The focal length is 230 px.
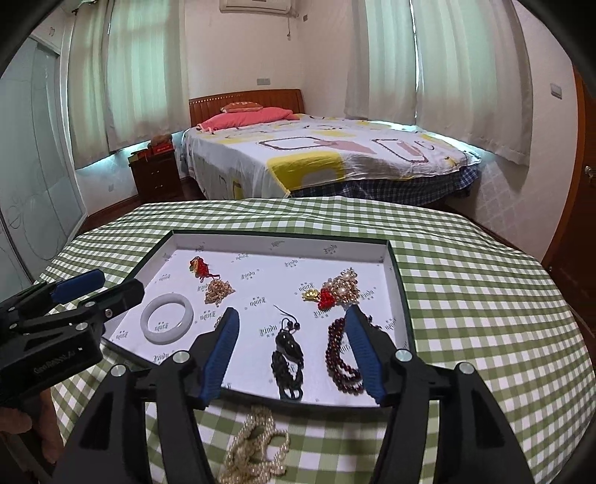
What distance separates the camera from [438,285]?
0.255 m

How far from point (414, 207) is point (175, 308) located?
510 millimetres

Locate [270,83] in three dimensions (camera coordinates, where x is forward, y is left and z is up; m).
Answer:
(2.149, 0.235, 2.058)

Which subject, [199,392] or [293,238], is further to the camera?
[293,238]

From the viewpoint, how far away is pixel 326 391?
16.5 cm

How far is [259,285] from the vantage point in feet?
0.897

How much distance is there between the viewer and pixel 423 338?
197 millimetres

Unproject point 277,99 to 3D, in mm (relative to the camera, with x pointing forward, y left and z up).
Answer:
(2245, 158, 1860)

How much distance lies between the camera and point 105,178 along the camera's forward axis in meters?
1.715

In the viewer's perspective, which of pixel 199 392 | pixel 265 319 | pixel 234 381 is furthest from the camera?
pixel 265 319

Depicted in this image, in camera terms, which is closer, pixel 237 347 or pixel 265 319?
pixel 237 347

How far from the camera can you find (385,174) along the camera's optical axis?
26.59 inches

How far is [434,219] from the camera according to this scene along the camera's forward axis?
0.434 meters

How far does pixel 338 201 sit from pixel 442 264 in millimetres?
270

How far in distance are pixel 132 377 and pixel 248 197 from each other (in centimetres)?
61.5

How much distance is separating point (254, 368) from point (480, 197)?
1678 millimetres

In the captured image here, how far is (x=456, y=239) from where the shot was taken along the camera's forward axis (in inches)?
14.34
